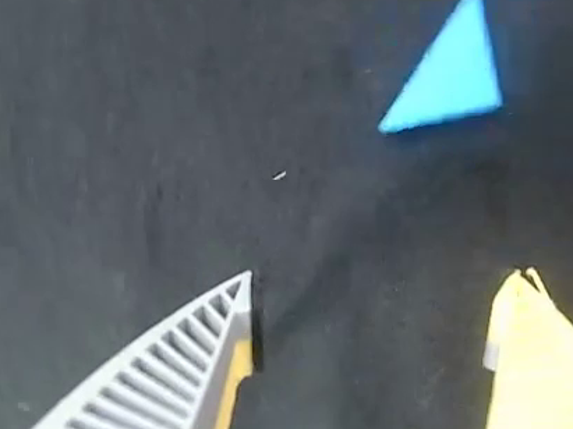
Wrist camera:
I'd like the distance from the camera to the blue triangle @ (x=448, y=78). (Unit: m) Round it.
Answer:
0.18 metres from the camera.
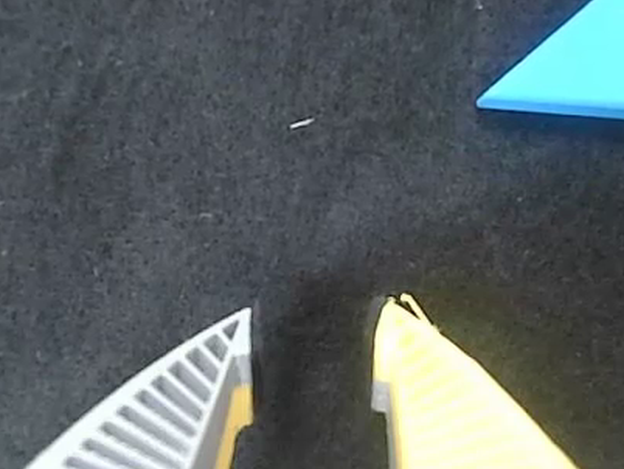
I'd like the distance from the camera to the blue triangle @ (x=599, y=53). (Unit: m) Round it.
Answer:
0.13 metres from the camera.
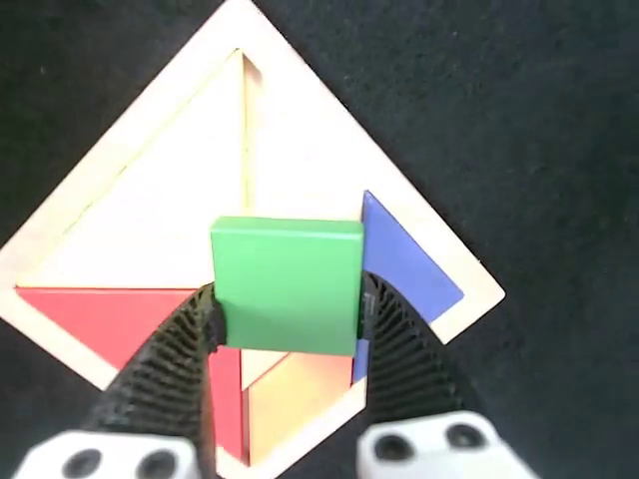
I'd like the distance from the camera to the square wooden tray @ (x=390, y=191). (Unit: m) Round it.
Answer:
0.15 metres from the camera.
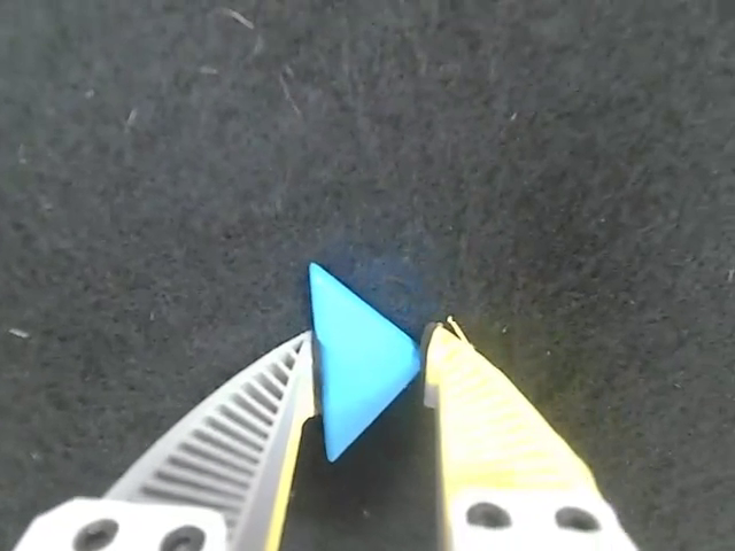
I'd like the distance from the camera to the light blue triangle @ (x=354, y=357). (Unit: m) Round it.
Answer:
0.11 metres from the camera.
